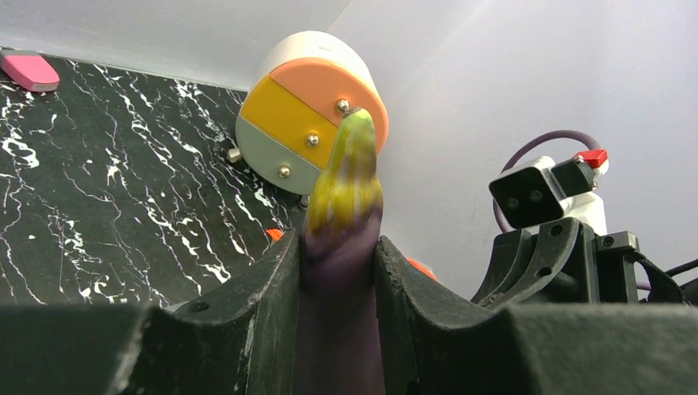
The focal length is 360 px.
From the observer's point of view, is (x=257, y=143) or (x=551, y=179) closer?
(x=551, y=179)

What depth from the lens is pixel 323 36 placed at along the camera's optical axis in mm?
600

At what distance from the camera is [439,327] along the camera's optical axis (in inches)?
2.03

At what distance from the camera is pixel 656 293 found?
0.687 feet

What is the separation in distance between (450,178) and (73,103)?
63.5 centimetres

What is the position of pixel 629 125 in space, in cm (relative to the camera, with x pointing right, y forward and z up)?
(46.3, 56.7, 12.2)

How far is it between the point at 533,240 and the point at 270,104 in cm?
42.3

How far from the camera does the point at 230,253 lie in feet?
1.584

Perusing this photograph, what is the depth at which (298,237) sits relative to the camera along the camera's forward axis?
142 millimetres

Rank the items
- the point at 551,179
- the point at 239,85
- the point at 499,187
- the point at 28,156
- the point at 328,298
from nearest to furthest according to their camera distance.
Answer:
the point at 328,298 → the point at 551,179 → the point at 499,187 → the point at 28,156 → the point at 239,85

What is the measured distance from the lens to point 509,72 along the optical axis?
25.51 inches

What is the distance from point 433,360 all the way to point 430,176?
0.713 metres

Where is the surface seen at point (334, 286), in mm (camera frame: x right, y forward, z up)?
(-3, 130, -31)

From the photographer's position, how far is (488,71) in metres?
0.666

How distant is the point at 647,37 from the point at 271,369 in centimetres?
72.9

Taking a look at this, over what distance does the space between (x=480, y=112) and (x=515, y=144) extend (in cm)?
9.0

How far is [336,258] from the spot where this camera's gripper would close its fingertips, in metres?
0.022

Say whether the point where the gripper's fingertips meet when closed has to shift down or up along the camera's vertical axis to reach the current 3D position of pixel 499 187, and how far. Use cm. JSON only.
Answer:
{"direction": "up", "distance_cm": 2.9}

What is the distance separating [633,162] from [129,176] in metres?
0.754

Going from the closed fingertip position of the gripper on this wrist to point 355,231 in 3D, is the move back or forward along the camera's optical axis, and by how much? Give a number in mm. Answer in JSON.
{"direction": "back", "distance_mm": 23}

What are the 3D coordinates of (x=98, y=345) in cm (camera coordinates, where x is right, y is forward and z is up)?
(-2.3, 3.2, -1.3)

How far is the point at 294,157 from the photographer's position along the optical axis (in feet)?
1.930

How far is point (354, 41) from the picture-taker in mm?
799

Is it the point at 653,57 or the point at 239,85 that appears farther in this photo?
the point at 239,85

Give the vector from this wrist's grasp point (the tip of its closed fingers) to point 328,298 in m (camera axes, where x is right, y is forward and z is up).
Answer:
(-0.003, -0.018, -0.017)

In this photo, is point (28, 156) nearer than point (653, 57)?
Yes

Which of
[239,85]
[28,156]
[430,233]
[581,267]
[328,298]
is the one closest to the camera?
[328,298]
